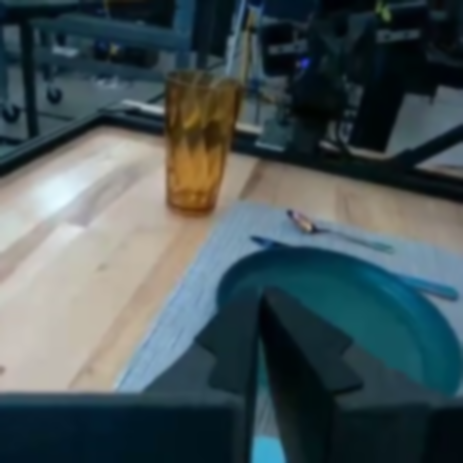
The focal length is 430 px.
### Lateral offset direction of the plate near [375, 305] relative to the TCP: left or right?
Right.

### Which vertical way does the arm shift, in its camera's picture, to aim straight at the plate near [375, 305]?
Down.

